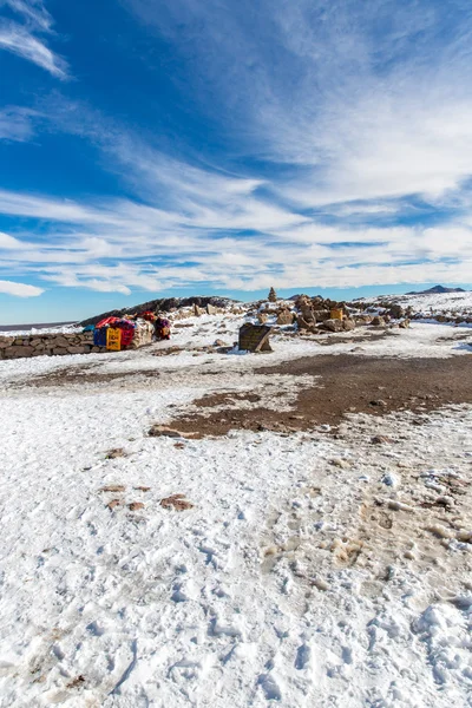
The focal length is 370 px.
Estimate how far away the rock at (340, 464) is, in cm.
493.0
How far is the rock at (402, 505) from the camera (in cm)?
385.9
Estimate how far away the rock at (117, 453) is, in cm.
554.5
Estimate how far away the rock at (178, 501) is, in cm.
411.3
